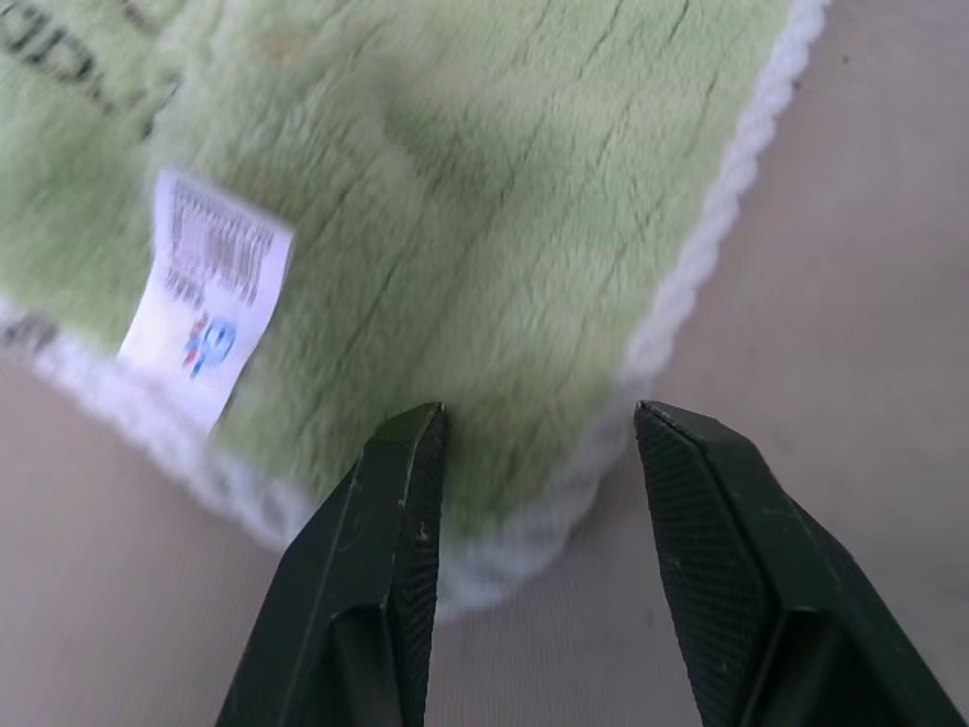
real length of the white printed label ... 3.4 cm.
the white printed label width (real) ... 2.0 cm.
estimated depth of the white printed label ... 9.4 cm.
